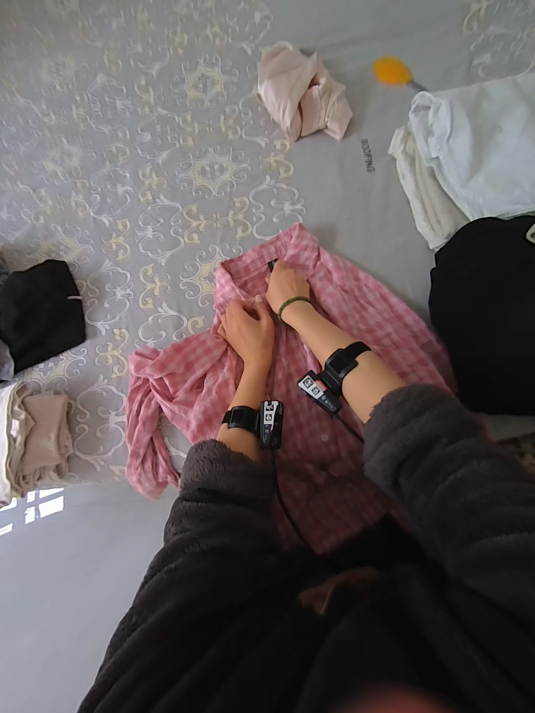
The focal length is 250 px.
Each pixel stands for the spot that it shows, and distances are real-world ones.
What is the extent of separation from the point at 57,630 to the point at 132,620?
4.527 ft

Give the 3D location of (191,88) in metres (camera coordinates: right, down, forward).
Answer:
(-0.193, -0.682, 0.631)

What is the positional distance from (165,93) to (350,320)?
762 mm

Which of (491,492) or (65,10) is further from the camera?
(65,10)

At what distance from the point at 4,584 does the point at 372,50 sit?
2.306 metres

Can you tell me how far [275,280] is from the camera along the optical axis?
1.490ft

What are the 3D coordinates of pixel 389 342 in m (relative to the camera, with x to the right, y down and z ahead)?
(0.211, -0.024, 0.429)

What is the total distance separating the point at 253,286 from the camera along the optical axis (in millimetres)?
511

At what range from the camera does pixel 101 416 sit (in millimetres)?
493

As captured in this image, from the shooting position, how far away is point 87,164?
631 mm

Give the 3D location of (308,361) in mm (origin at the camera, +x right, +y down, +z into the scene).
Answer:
(75, 10, 459)

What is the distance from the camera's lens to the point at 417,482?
0.800 ft

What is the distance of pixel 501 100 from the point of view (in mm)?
410

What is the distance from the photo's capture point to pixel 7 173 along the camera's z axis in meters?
0.660

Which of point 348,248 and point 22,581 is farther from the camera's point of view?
point 22,581

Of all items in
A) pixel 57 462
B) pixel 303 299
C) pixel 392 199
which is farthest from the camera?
pixel 392 199

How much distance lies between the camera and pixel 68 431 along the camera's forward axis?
48.8 centimetres

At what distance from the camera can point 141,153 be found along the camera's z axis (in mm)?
611

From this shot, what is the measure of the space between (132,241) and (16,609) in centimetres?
160.1

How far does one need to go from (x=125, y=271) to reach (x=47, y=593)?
4.751ft

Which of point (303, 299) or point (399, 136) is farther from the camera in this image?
point (399, 136)

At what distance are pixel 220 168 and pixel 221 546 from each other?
71.8 cm

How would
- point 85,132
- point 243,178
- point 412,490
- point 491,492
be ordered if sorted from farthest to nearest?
point 85,132
point 243,178
point 412,490
point 491,492
